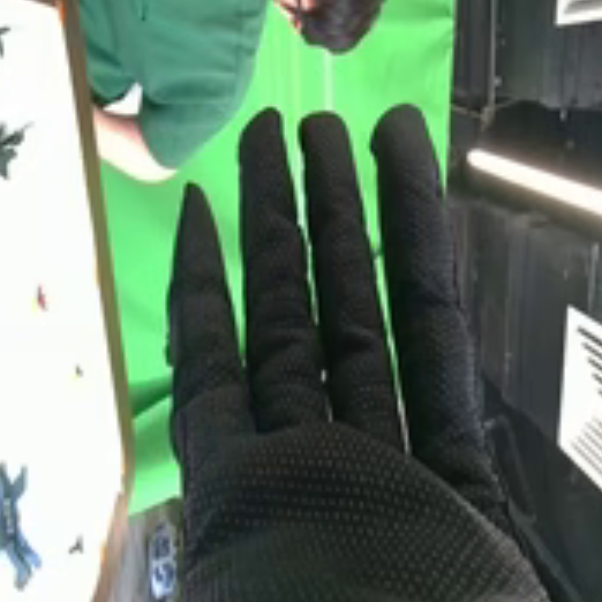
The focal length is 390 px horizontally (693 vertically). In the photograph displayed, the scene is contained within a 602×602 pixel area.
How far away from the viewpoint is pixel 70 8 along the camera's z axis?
0.40 metres

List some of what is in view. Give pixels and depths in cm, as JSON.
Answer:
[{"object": "sheet", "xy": [15, 326], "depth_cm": 27.0}]

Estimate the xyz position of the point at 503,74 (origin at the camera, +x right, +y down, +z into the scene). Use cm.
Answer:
(97.7, -61.5, 182.5)

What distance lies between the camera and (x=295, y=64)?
1203mm

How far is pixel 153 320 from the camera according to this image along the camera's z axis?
132.2cm

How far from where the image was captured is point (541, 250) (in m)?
1.69

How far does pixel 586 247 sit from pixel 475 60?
776mm

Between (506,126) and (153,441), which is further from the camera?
(506,126)

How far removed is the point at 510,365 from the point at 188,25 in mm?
1738

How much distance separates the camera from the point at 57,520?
308mm

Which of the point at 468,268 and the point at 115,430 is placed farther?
the point at 468,268

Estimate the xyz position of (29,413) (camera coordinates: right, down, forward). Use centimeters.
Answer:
(-18.9, 4.4, 28.0)

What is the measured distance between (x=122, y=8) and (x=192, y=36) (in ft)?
0.40

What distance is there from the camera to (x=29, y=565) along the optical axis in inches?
9.62

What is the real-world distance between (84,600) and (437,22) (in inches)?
51.38

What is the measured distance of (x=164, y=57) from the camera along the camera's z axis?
0.76 meters

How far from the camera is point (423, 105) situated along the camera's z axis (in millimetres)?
1286

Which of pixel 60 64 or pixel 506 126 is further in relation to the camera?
pixel 506 126
